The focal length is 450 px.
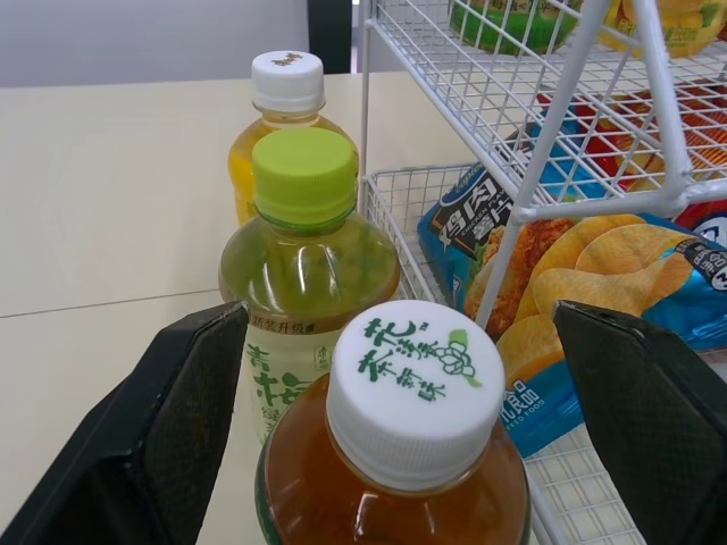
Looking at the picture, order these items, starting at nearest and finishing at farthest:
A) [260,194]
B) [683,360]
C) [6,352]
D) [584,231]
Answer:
[683,360] < [260,194] < [584,231] < [6,352]

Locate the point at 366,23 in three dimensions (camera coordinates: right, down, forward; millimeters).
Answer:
(-1, -137, 239)

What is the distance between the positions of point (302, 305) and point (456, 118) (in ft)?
0.286

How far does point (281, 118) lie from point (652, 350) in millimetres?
161

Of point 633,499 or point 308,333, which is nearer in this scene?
point 633,499

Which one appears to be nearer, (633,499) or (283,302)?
(633,499)

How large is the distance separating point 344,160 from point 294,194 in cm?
1.7

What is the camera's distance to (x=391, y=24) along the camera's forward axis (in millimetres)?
229

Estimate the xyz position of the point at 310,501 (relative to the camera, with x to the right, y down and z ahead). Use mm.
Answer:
(-10, 40, 79)

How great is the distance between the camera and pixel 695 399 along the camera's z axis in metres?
0.061

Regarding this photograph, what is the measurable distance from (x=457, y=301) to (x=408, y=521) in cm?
18.7

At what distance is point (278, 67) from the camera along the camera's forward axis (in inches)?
7.05

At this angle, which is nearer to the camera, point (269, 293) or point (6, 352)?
point (269, 293)

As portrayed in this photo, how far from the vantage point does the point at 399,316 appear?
0.075 m

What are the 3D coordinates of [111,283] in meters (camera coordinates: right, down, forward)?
(-0.177, 0.005, 0.307)

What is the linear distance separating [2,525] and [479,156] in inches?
9.77

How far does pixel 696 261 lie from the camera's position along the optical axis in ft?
0.541

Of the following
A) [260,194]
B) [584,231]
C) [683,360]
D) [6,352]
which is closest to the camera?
[683,360]

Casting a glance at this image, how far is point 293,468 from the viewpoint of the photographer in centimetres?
8.5

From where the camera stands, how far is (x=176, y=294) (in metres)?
0.301

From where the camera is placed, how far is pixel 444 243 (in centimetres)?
28.1

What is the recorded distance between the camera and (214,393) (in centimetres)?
7.9

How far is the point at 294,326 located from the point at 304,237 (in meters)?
0.027
